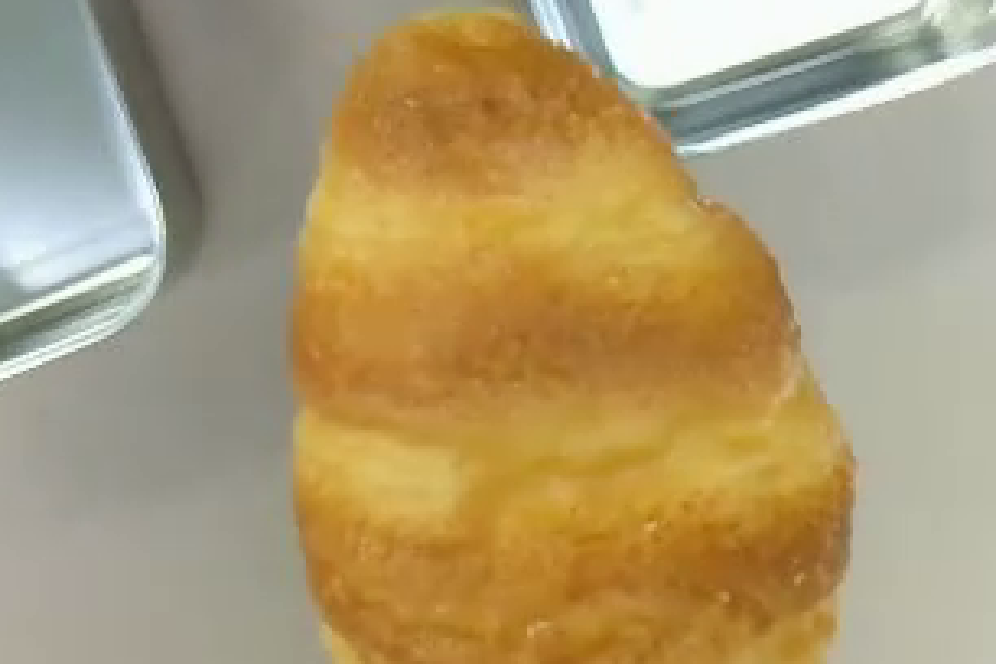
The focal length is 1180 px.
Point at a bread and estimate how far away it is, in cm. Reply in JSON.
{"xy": [564, 515], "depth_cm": 10.3}
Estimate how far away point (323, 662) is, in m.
0.40
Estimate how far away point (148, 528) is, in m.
0.39
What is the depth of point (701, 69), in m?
0.33
